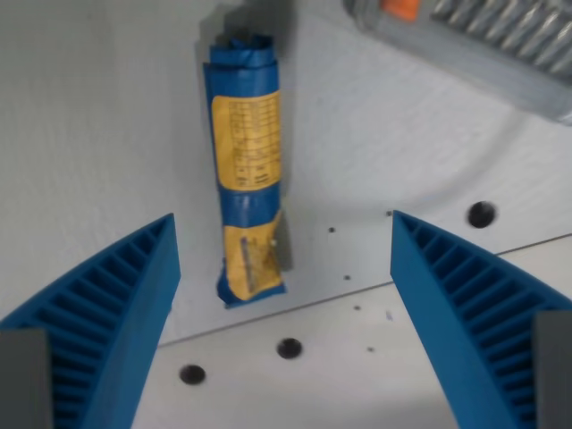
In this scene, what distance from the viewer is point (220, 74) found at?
25.7 cm

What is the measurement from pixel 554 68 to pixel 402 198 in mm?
103

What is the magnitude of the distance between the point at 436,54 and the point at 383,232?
10.9 cm

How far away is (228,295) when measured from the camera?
1.034 ft

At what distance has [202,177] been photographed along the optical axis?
0.312 metres

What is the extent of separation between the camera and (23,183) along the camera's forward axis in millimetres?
310

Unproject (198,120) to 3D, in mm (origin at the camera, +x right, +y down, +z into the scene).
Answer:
(-49, -55, 296)

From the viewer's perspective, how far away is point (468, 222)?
0.331 metres

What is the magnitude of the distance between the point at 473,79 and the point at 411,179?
0.064m

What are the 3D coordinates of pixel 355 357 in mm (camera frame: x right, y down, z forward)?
(46, 95, 376)

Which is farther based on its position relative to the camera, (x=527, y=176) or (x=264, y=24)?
(x=527, y=176)

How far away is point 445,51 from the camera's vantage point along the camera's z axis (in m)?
0.272

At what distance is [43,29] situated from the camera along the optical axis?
0.273m

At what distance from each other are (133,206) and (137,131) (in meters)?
0.046

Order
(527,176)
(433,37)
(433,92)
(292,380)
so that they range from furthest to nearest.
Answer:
(292,380) > (527,176) > (433,92) > (433,37)

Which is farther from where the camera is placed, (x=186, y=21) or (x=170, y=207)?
(x=170, y=207)

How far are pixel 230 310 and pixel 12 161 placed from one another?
0.512 ft

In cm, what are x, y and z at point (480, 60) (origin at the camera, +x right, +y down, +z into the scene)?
(9.7, -8.1, 27.5)

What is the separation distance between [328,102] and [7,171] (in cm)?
18.4

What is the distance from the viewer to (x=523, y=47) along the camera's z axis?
0.271 metres

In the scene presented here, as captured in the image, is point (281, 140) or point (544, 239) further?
point (544, 239)

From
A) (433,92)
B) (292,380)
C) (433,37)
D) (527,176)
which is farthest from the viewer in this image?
(292,380)

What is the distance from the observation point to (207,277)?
343mm
